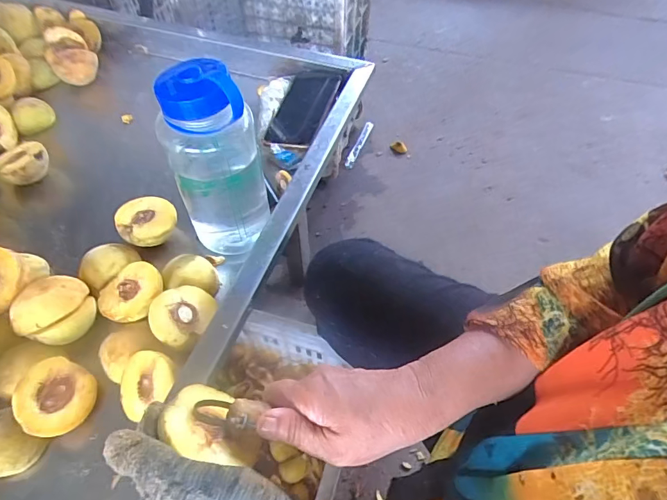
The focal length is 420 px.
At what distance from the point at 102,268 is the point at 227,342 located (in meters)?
0.178

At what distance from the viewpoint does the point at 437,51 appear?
57.39 inches

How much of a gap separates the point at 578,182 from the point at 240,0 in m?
0.983

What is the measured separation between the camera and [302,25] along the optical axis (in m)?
1.084

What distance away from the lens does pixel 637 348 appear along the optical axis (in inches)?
8.75

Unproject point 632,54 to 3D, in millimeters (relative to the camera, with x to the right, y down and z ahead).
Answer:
(1032, -676, 1466)

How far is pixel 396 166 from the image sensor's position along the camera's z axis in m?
1.150

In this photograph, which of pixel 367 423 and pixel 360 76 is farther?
pixel 360 76

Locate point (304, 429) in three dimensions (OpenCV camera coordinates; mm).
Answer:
(-19, 115, 273)

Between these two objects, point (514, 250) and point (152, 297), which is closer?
point (152, 297)

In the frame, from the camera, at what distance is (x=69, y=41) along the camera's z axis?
2.313 ft

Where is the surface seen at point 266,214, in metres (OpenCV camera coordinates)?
(-0.084, -0.045, 0.534)

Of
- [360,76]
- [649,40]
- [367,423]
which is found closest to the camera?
[367,423]

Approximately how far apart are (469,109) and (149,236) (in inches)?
42.35

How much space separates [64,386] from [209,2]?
35.51 inches

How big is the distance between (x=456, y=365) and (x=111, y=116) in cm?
66.7

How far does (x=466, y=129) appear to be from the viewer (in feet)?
4.055

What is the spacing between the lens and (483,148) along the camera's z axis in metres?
1.185

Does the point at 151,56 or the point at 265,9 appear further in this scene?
the point at 265,9

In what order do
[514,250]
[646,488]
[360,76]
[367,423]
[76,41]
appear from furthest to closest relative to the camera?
[514,250]
[76,41]
[360,76]
[367,423]
[646,488]

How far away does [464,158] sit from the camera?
116.8 centimetres

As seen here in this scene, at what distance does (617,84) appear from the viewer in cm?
136.6

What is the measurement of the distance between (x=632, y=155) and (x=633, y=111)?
7.91 inches
